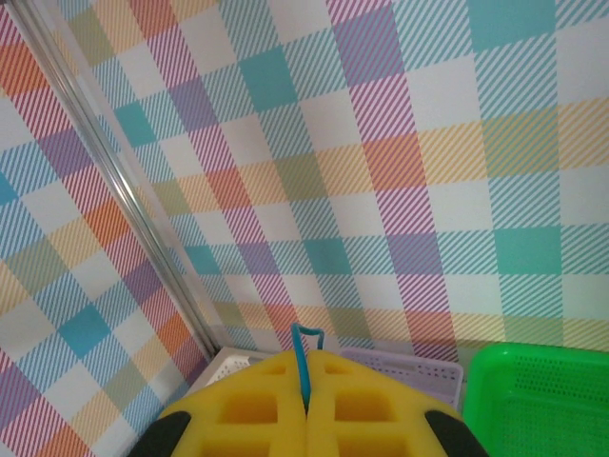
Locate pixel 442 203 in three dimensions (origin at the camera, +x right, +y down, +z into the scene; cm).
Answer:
(22.9, -4.2, 59.7)

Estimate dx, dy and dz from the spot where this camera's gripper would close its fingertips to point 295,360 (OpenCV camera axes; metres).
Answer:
(-0.003, -0.005, -0.006)

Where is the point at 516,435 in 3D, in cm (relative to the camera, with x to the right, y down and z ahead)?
(36.4, 34.7, 62.4)

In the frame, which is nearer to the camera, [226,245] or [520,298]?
[520,298]

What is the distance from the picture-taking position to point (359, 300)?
782 millimetres

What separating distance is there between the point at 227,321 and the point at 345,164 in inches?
23.80

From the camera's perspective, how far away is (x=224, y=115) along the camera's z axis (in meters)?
0.689

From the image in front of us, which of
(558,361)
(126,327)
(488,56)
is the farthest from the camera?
(126,327)

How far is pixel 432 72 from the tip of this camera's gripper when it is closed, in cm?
51.7

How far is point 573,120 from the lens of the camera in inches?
18.40

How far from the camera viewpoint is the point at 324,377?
76 mm

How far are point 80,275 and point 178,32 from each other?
1.783 ft

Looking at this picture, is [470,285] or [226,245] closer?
[470,285]

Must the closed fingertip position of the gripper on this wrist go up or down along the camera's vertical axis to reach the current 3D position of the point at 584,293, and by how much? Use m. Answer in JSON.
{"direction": "down", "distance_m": 0.064}

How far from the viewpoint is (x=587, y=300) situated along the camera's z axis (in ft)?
1.895

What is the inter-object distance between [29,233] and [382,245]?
687 mm

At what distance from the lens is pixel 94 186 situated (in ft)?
2.787

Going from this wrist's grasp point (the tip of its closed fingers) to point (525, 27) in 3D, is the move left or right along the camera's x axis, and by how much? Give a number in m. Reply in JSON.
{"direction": "right", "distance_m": 0.268}

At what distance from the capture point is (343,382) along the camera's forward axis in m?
0.074

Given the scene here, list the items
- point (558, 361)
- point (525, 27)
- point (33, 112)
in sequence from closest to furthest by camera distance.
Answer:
point (525, 27) < point (558, 361) < point (33, 112)

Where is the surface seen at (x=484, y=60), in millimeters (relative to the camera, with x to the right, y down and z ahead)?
(237, -217, 476)

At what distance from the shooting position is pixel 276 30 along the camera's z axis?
0.569 m

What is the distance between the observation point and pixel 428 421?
0.060 m

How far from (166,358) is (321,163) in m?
0.692

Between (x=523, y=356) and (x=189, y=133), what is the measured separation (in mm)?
746

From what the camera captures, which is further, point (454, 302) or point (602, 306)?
point (454, 302)

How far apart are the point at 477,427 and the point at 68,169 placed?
92.5cm
